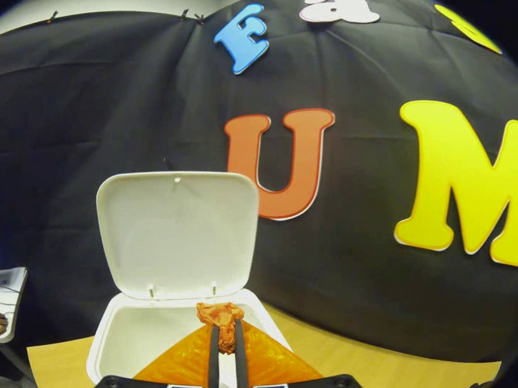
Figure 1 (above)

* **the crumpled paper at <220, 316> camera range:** 12.5 centimetres
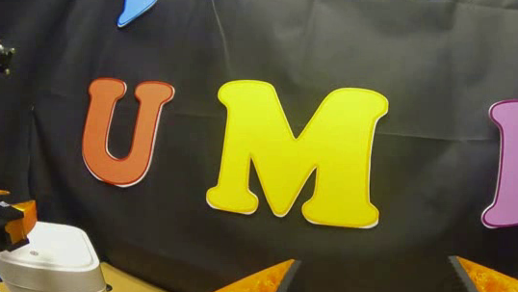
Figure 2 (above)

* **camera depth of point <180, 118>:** 68.5 centimetres
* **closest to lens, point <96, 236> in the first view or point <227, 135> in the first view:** point <227, 135> in the first view
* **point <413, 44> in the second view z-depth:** 54.8 centimetres
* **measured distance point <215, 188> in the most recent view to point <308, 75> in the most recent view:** 32.7 centimetres
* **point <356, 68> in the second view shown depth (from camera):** 57.8 centimetres
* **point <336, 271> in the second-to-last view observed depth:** 43.5 centimetres
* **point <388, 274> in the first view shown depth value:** 37.2 centimetres
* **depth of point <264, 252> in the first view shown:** 55.0 centimetres
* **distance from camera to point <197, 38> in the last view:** 69.7 centimetres
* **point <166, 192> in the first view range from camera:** 24.8 centimetres
